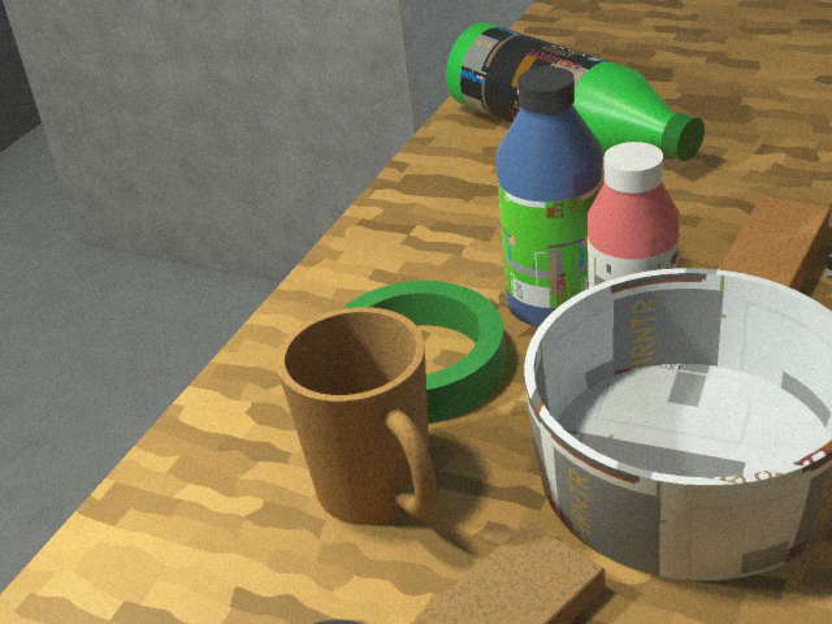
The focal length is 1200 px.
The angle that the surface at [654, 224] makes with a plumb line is 26 degrees.
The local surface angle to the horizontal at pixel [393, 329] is 86 degrees.
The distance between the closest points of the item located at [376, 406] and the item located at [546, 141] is 5 inches.
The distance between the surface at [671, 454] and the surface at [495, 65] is 15 inches.
